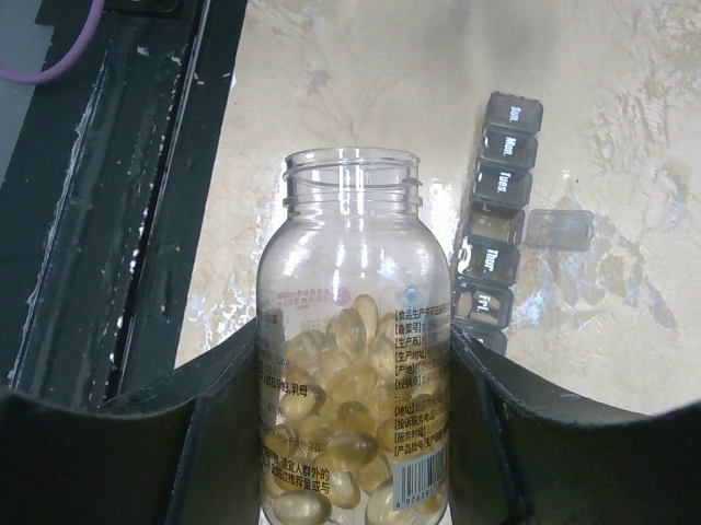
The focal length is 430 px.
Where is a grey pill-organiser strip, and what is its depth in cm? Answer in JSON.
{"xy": [500, 190], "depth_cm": 29.2}
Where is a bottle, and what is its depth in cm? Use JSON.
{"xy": [354, 276], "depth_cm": 9.8}
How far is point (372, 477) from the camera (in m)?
0.096
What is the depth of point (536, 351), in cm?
28.8
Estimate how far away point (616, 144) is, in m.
0.325
